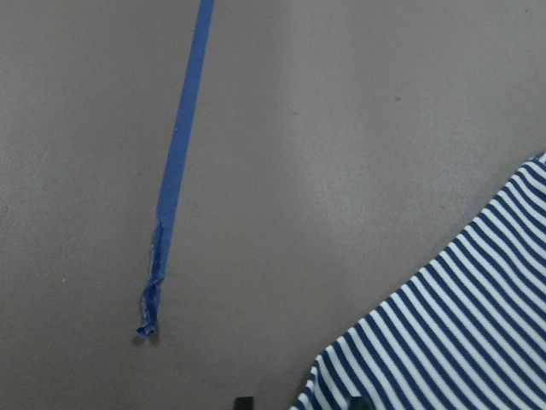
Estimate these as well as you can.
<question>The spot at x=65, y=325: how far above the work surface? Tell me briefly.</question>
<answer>Relative to the work surface, the height of the spot at x=65, y=325 is 0.0 centimetres.</answer>
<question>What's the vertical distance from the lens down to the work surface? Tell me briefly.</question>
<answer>The camera is 17.6 centimetres above the work surface.</answer>
